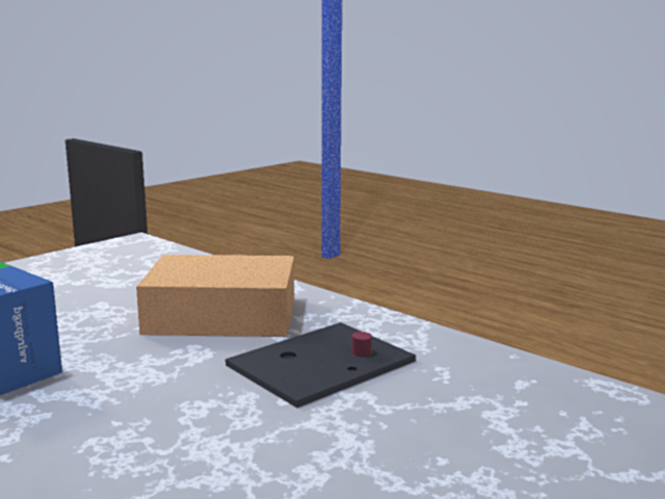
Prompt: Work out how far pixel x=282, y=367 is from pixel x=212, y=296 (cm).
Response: ~16cm

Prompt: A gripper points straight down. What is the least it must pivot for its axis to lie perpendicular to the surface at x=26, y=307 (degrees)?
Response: ~90°

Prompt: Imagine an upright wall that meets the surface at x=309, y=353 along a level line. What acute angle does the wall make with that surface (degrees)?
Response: ~90°

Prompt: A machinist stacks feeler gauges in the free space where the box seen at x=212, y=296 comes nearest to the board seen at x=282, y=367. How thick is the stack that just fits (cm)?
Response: ~2cm

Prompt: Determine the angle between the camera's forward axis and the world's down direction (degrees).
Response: ~74°

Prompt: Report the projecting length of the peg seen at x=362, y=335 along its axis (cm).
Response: ~2cm

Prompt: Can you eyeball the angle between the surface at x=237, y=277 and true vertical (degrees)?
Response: ~90°

